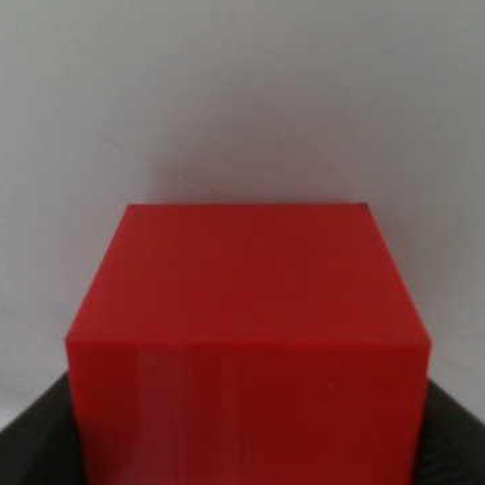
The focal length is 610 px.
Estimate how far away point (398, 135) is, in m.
0.130
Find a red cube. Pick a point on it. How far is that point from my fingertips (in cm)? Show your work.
Where the fingertips would meet: at (244, 403), depth ≈ 11.9 cm
Red cube: at (247, 338), depth ≈ 8.6 cm
Forward = object depth − fingertip depth = 8.6 − 11.9 = -3.3 cm
Right of the fingertips ≈ -0.1 cm
Down from the fingertips ≈ -1.8 cm
Straight-line distance = √(forward² + right² + down²) = √((-3.3)² + (-0.1)² + (-1.8)²) = 3.8 cm
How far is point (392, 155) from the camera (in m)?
0.131
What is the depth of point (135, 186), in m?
0.137
